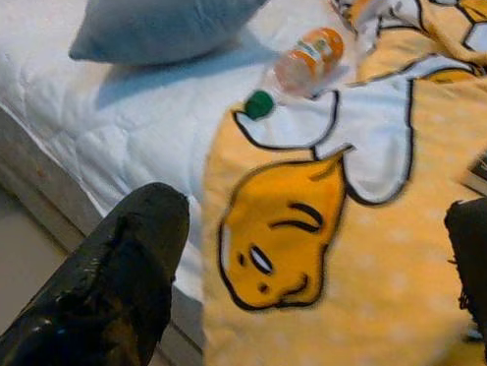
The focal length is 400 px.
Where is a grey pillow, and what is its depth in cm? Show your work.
Position in the image: (166, 3)
Opposite edges: (87, 2), (264, 2)
Size in the image = 264 − 87 = 177 px
True size ≈ 22.7 cm
Depth = focal length × true size ÷ size in the image = 400 × 22.7 ÷ 177 = 51.3 cm
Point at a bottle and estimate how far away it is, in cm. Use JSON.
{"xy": [303, 65], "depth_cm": 47.1}
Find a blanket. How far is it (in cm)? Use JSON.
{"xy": [332, 284], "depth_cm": 26.0}
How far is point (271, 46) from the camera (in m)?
0.613
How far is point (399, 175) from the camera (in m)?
0.297
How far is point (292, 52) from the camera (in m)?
0.477
